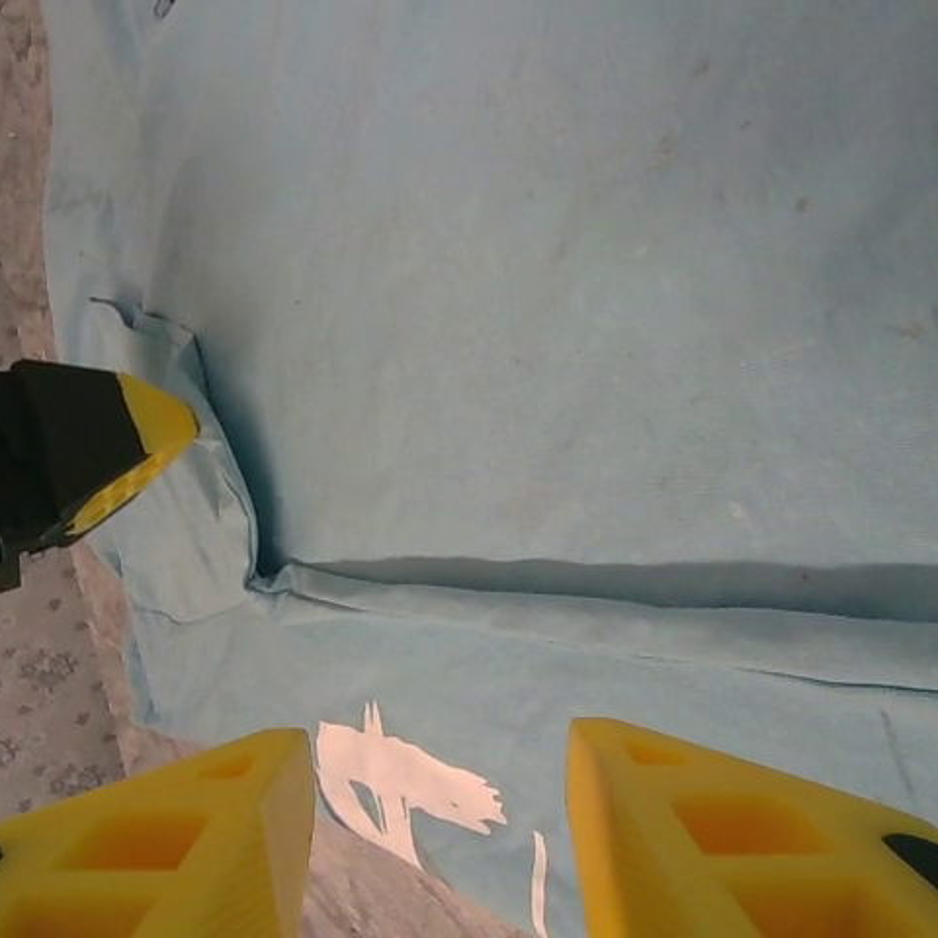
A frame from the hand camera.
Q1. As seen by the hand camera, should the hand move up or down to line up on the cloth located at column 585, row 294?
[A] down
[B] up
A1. B

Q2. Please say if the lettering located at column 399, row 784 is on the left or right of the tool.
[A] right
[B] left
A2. B

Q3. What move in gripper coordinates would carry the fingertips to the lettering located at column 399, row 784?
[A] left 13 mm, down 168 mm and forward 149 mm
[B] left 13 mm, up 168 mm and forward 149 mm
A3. A

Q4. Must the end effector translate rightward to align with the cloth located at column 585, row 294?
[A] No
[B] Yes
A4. B

